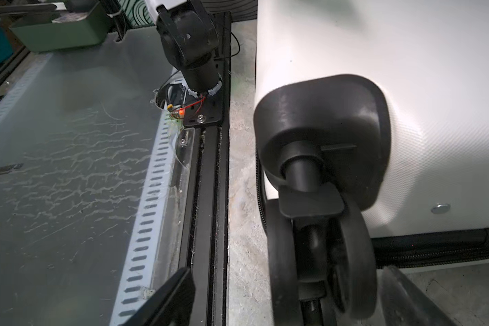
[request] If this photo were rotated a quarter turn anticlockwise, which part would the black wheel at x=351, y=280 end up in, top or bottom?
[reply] top
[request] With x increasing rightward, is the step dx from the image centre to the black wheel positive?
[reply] yes
